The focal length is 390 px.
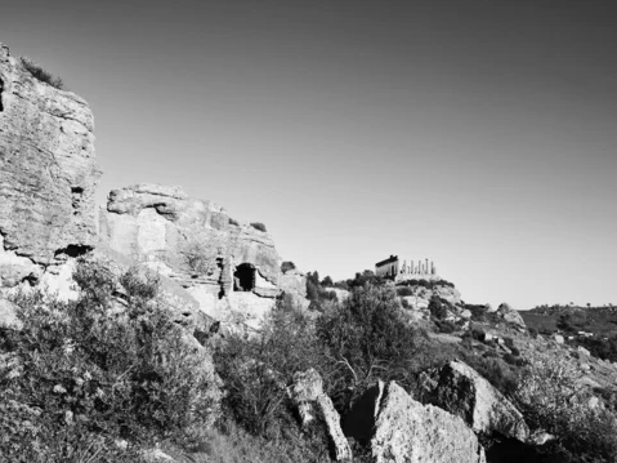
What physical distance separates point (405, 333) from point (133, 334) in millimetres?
15000

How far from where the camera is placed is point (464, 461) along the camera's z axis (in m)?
9.09

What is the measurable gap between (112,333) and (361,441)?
6111 mm

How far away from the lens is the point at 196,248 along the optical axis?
19.2m

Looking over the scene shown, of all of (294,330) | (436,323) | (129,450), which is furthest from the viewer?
(436,323)

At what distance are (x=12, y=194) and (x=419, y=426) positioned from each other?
36.7 ft

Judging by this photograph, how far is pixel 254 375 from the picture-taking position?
11160 mm

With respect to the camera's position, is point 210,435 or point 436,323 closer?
point 210,435

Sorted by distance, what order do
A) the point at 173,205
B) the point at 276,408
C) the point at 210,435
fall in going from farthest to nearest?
the point at 173,205 → the point at 276,408 → the point at 210,435

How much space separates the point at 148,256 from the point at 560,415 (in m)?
16.3

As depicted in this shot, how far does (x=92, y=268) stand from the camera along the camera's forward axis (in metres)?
10.0

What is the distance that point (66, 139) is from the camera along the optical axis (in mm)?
10918

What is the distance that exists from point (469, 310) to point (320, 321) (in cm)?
4776

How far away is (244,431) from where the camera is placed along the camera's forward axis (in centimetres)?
1001

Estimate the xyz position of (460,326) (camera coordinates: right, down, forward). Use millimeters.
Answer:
(17046, 10790, 45943)

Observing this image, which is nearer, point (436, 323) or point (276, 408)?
point (276, 408)

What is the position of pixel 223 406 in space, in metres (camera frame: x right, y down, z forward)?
(-2.32, 4.75, 10.57)

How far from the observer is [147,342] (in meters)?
7.21

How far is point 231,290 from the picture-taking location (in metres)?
21.8

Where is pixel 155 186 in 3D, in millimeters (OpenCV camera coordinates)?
(-7245, -2115, 18067)

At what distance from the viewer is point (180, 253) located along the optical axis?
61.2 ft

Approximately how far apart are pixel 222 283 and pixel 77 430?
16.0 m

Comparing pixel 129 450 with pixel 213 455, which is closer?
pixel 129 450
